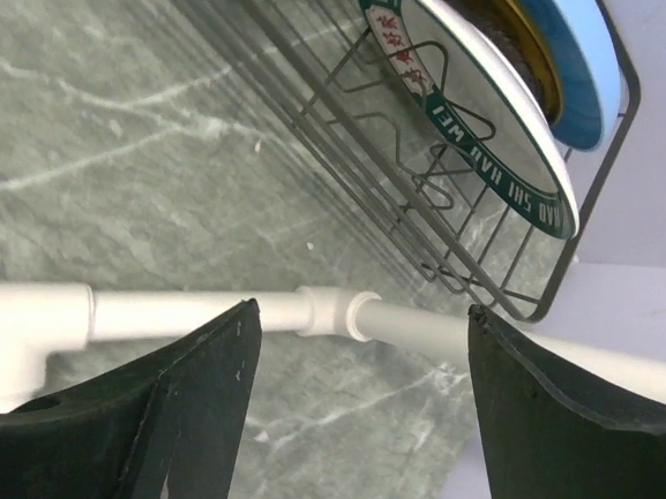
<question>How far away from the viewer does point <441, 280> sit, in millimeters? Tell me briefly.</question>
<answer>The estimated depth of point <441, 280> from the camera is 420 mm.</answer>
<question>Find the distance between point <458, 376> and the camera. Report lengths in millimeters. Tell me briefly.</question>
<answer>Seen from the camera, point <458, 376> lies at a depth of 458 mm.</answer>
<question>How far off is point <227, 415> from point <424, 326>, in millimeters? Tell me briefly.</question>
<answer>Straight-line distance, point <424, 326> to point <227, 415>: 170 mm.</answer>
<question>Please tell me whether point <479, 198> or point <142, 257> is farther from the camera. Tell me briefly.</question>
<answer>Between point <479, 198> and point <142, 257>, the greater distance from the camera belongs to point <479, 198>.</answer>
<question>Is point <85, 4> more remote from the camera than point <227, 415>? Yes or no?</question>
<answer>Yes.</answer>
<question>Camera distance of point <424, 326>, in millimeters? Tell me briefly.</question>
<answer>Point <424, 326> sits 274 mm from the camera.</answer>
